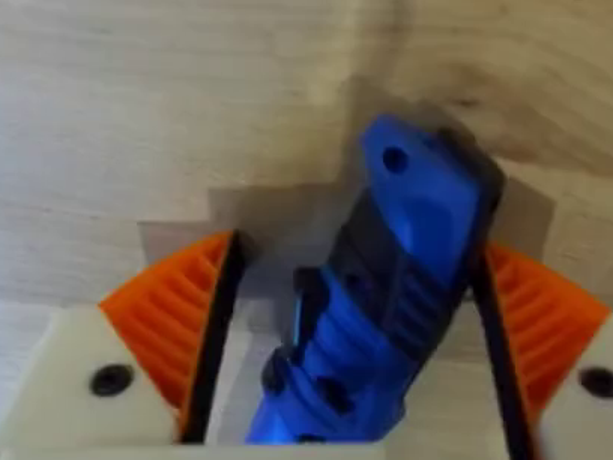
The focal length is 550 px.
* **dist the blue screwdriver at (x=385, y=262) to the surface at (x=215, y=51):** 7.7 centimeters
* **depth to the blue screwdriver at (x=385, y=262):** 15.7 centimeters
* **distance from camera to the surface at (x=430, y=329):** 17.7 centimeters
* **less depth (the surface at (x=215, y=51) vs the surface at (x=74, y=185)):** the surface at (x=215, y=51)
* **depth margin the surface at (x=609, y=271) over the surface at (x=416, y=326):** 2.9 centimeters
* **the surface at (x=217, y=166) depth:** 17.9 centimeters
* **straight-line distance the surface at (x=430, y=329) to the surface at (x=20, y=280):** 14.8 centimeters
* **Euclidean distance the surface at (x=609, y=271) to the surface at (x=416, y=326):** 8.5 centimeters
